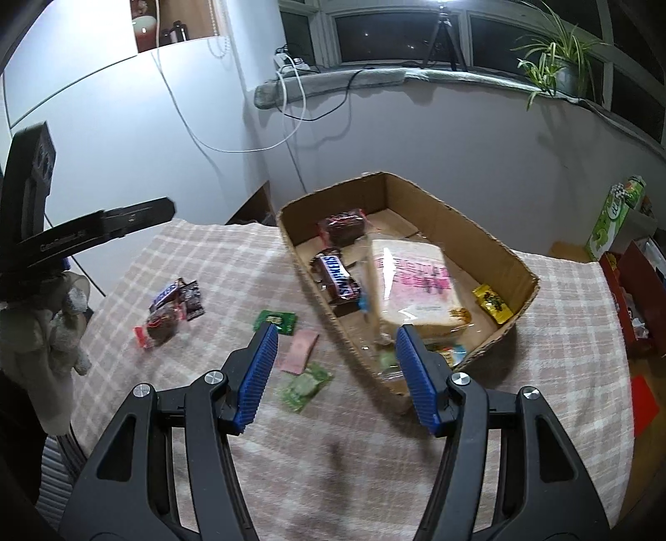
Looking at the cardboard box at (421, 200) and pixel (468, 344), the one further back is the cardboard box at (421, 200).
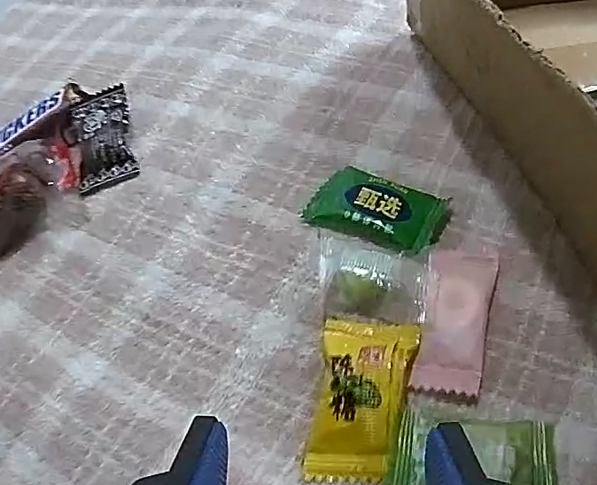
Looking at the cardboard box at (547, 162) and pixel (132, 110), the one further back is pixel (132, 110).
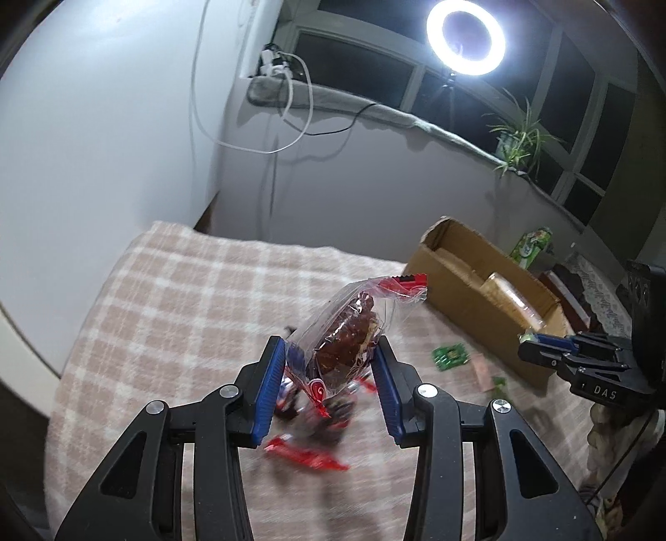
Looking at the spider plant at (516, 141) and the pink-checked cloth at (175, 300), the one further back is the spider plant.
